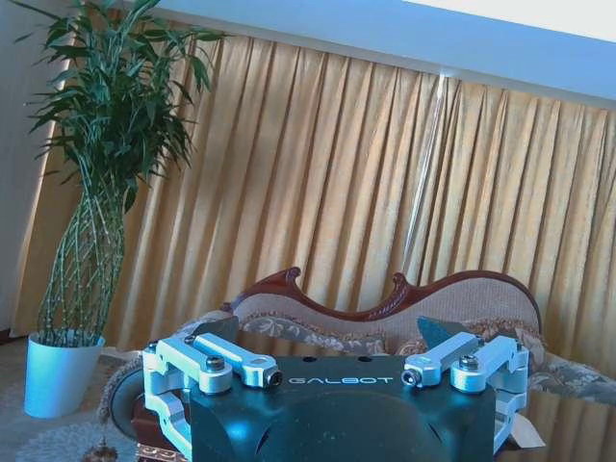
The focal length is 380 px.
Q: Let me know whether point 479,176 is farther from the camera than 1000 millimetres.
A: yes
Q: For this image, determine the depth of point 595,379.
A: From where the picture was taken, point 595,379 is about 154.5 centimetres away.
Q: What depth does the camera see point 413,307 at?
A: The estimated depth of point 413,307 from the camera is 203.5 centimetres.
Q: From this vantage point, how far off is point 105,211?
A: From the viewpoint of this photo, point 105,211 is 188.6 centimetres away.
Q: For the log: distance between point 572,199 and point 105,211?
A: The estimated distance from point 105,211 to point 572,199 is 297.3 centimetres.
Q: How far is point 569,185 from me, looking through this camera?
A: From where the picture was taken, point 569,185 is about 263.5 centimetres away.
